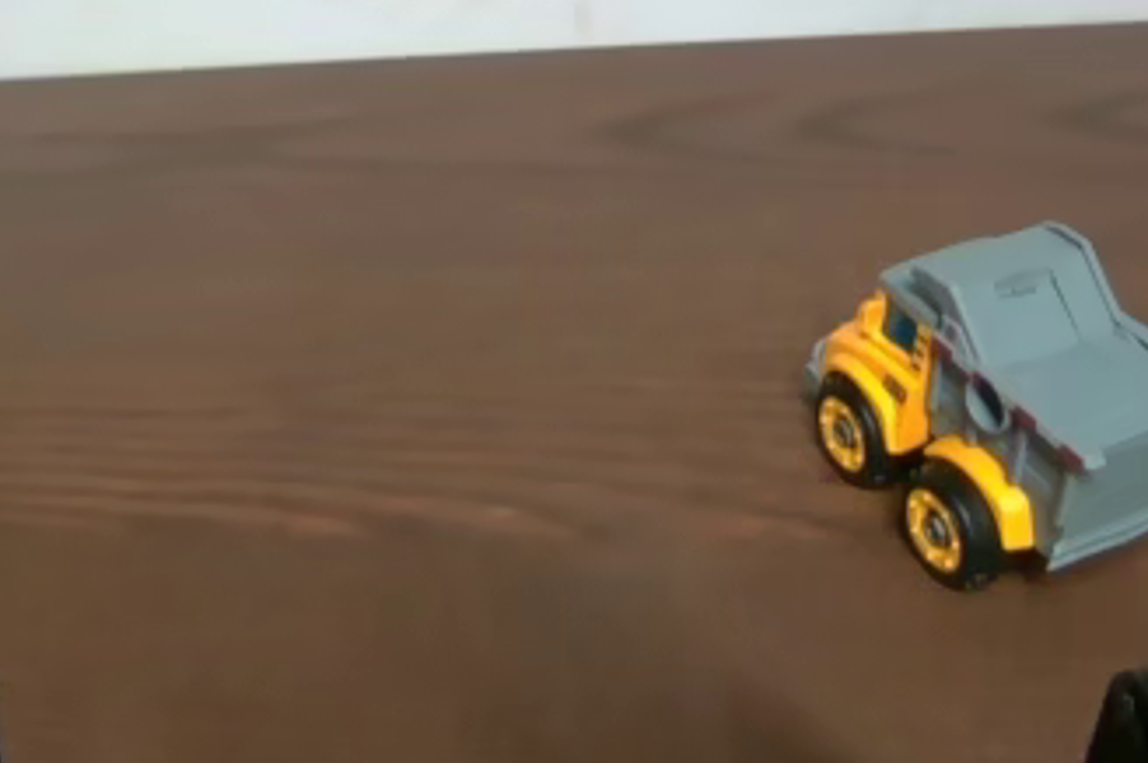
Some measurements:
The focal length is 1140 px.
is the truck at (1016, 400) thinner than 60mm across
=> no
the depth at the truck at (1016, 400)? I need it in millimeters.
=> 265
